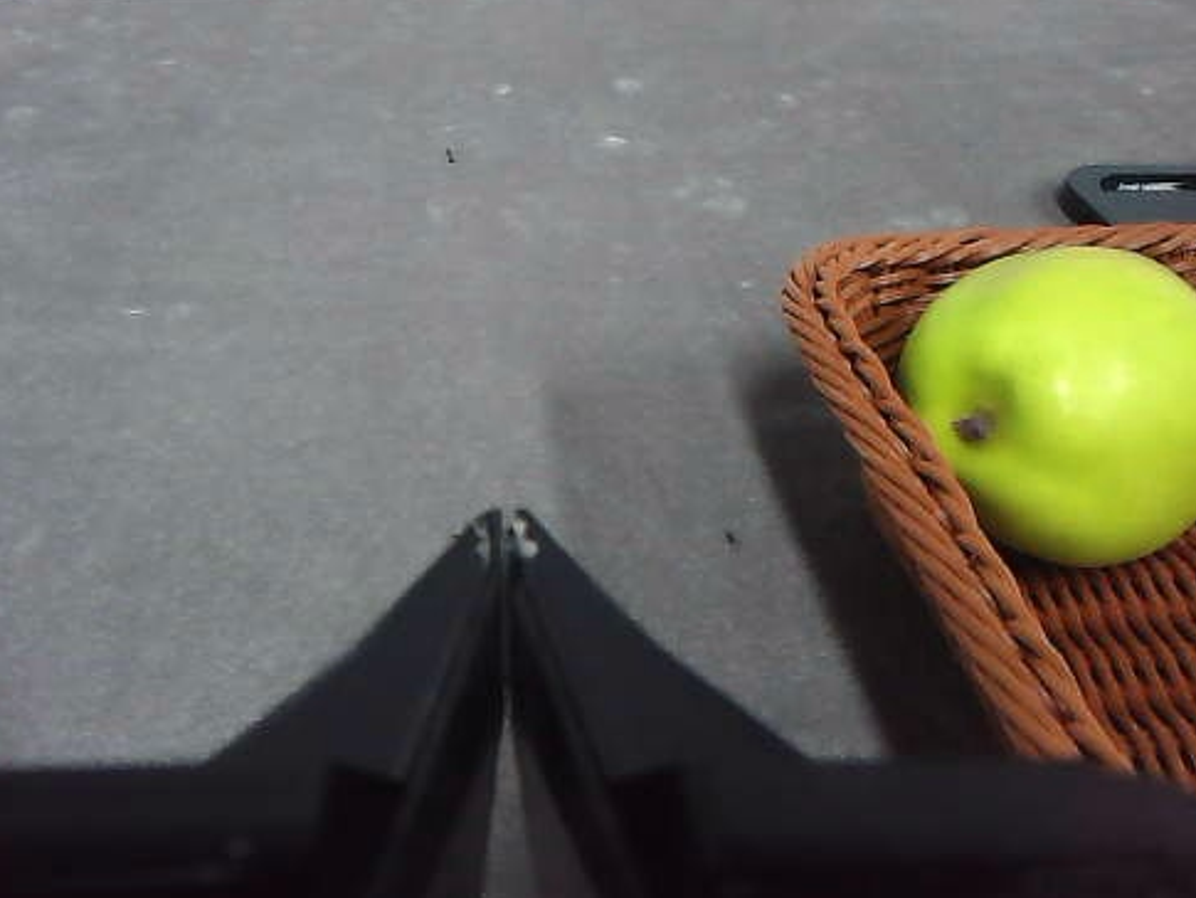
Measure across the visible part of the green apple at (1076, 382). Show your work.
Actual size ≈ 7.2 cm
Opposite edges: (996, 259), (1177, 536)
Apparent size = √((1177 - 996)² + (536 - 259)²) = 331 px
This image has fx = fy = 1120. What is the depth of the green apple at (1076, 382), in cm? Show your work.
Distance from the camera = focal length · actual size / apparent size = 1120 · 7.2 / 331 = 24.4 cm
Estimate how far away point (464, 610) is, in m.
0.103
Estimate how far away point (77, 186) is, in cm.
49.3
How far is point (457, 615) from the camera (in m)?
0.102
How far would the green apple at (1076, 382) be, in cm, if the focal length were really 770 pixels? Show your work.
Distance from the camera = focal length · actual size / apparent size = 770 · 7.2 / 331 = 16.7 cm
